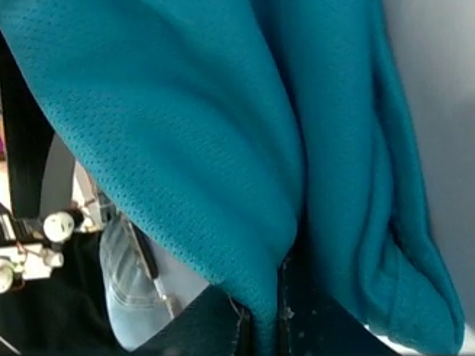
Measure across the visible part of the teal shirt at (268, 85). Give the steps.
Physical size ≈ 6.7 cm
Endpoints: (57, 131), (392, 59)
Apparent size = √((392 − 57)² + (131 − 59)²) = 343 px
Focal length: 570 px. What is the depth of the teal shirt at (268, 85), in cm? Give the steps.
Depth = focal length × physical size / apparent size = 570 × 6.7 / 343 = 11.1 cm
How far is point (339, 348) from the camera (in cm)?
8.0
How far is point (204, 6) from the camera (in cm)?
10.4
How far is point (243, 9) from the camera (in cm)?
10.9
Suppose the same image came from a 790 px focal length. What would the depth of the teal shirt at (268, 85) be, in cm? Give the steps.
Depth = focal length × physical size / apparent size = 790 × 6.7 / 343 = 15.4 cm
